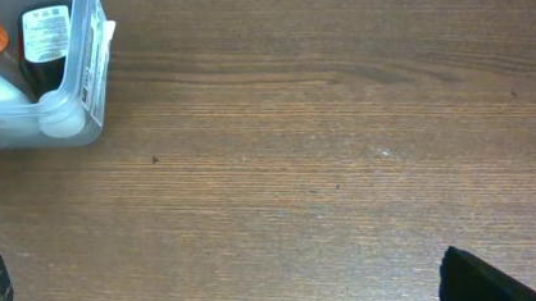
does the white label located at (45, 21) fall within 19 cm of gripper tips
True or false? false
